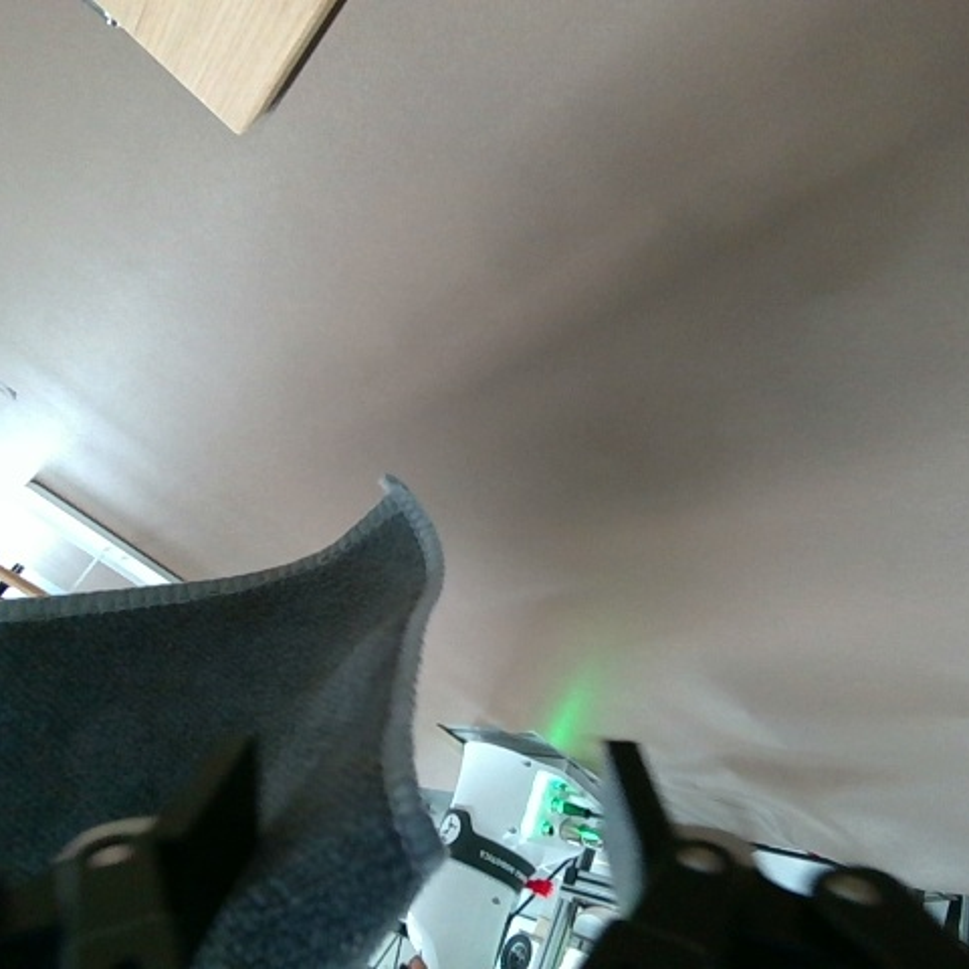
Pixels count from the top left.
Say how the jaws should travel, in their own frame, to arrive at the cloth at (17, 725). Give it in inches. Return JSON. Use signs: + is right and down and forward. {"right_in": -3.9, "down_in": -0.1, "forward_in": 0.7}
